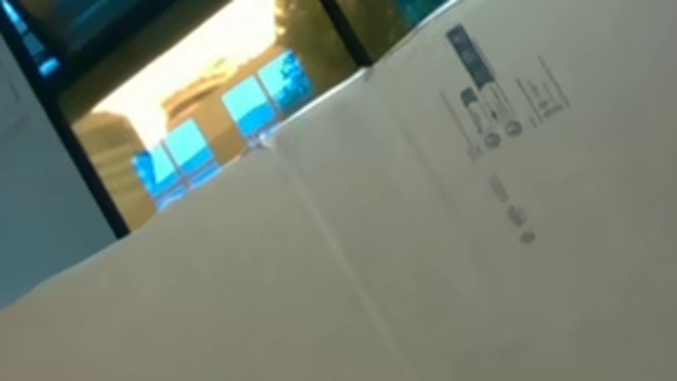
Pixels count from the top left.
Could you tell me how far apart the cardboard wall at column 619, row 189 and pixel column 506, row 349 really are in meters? 0.20 m
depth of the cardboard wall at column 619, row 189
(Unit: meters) 0.75 m
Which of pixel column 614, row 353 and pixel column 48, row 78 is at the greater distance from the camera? Pixel column 48, row 78
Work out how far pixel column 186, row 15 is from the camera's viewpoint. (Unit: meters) 3.16 m
